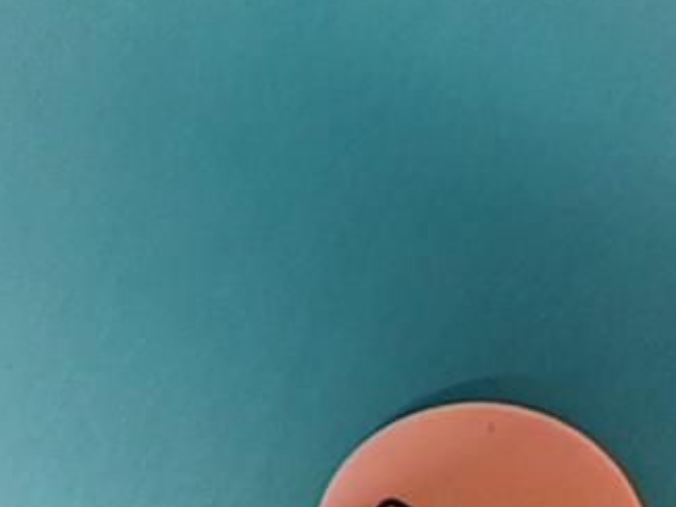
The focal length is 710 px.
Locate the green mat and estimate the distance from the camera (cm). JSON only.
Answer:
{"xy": [421, 138], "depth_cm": 10.2}

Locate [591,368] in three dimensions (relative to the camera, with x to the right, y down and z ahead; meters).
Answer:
(0.036, 0.017, 0.095)

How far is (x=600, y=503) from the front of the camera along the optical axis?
8.8 centimetres

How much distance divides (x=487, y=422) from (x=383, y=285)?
0.024 metres

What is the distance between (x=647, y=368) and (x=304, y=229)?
54 millimetres

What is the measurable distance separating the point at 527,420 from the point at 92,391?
0.068m

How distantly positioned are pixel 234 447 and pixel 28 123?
2.53 inches

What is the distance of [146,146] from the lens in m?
0.109

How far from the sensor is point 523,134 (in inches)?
3.89

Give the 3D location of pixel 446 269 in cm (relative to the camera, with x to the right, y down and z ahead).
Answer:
(1.5, 0.2, 10.0)

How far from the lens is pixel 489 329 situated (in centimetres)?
9.8

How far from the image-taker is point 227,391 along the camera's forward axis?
10.5 centimetres

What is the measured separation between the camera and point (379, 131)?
0.103 metres

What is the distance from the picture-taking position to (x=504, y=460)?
9.1cm

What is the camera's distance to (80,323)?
0.110 m
